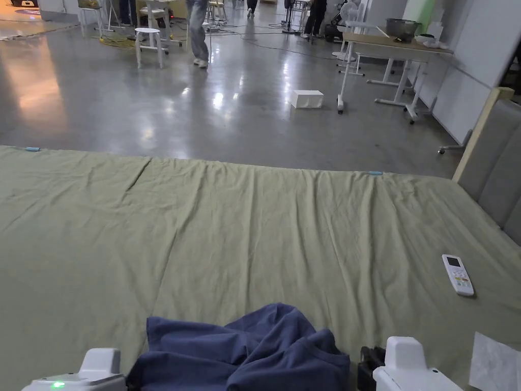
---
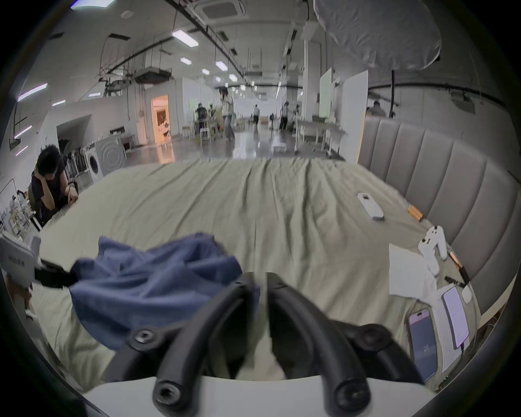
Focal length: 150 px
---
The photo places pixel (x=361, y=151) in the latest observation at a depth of 81 cm.
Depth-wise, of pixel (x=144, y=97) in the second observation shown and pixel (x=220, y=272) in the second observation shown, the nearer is pixel (x=220, y=272) in the second observation shown.
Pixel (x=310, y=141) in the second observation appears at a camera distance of 450 cm.
